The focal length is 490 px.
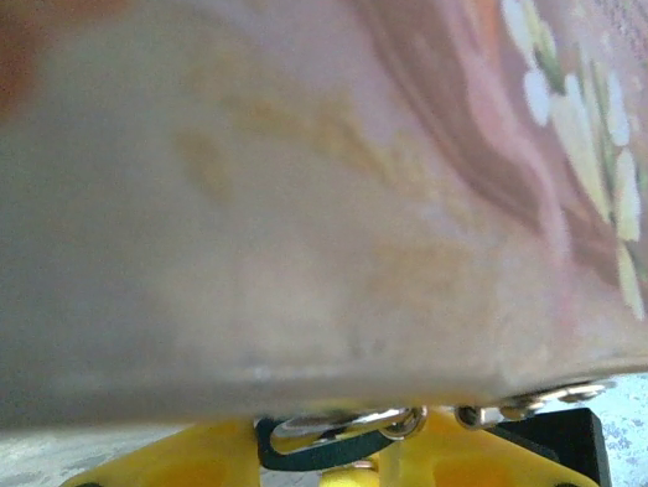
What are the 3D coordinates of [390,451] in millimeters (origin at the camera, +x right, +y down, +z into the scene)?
(11, 34, 78)

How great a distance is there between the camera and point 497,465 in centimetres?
6.9

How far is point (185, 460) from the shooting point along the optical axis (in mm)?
70

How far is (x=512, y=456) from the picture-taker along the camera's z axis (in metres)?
0.069

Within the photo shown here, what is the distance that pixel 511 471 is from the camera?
0.067m

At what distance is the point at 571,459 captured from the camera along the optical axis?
0.160 m

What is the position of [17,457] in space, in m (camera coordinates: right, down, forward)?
(-0.086, 0.060, 0.134)

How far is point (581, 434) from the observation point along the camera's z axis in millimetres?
164

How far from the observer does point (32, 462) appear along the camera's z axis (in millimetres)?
137

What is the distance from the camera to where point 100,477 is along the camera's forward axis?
63 mm

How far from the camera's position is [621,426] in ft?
1.989
